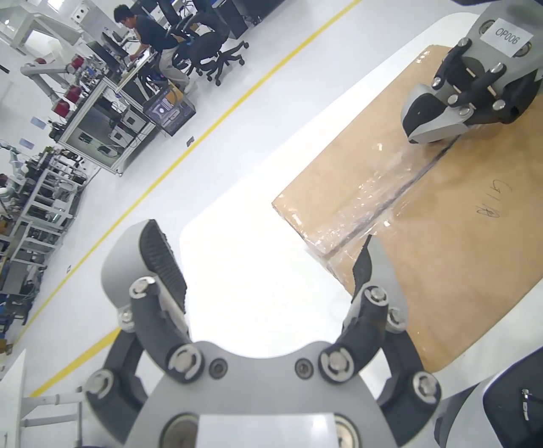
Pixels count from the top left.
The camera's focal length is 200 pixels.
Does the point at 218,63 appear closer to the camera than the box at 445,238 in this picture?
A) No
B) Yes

A)

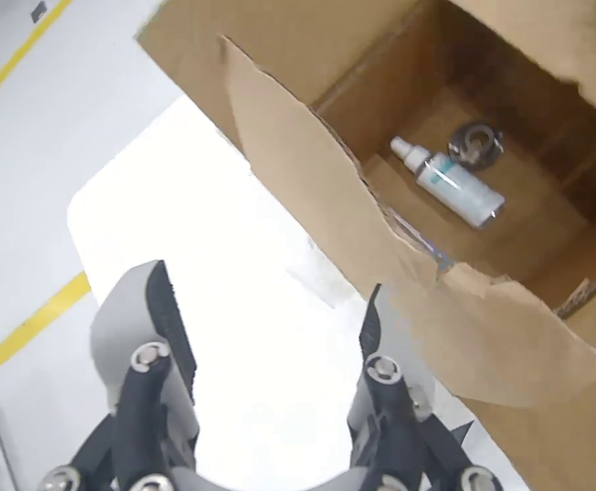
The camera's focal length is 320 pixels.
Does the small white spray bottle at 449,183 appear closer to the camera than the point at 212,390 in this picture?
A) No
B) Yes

B)

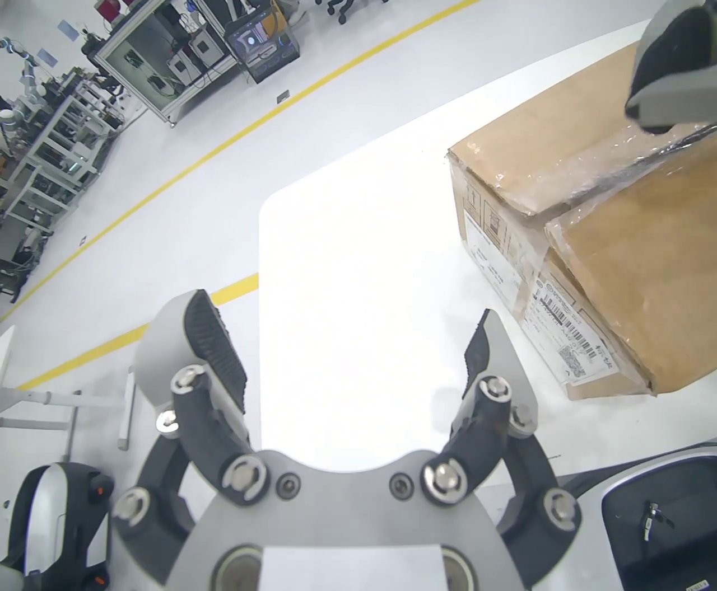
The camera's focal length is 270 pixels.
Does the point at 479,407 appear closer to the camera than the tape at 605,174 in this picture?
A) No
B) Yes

B)

